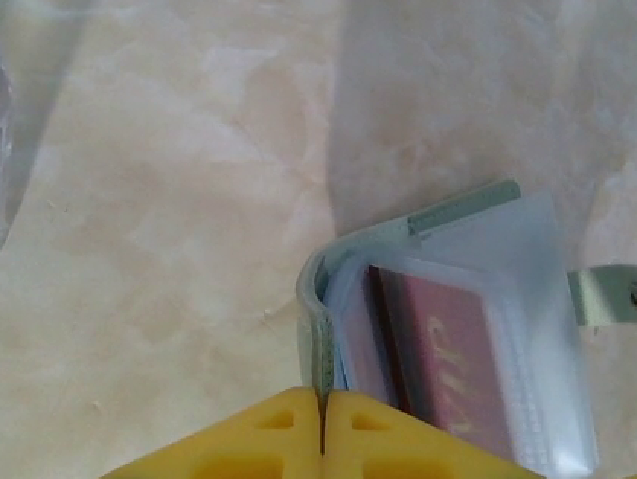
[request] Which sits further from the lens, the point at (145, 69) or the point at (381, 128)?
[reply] The point at (381, 128).
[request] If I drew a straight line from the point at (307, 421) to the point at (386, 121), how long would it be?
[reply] 12 centimeters.
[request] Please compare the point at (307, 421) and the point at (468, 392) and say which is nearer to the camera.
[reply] The point at (307, 421).
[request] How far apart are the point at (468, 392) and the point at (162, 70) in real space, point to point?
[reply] 11 centimeters.
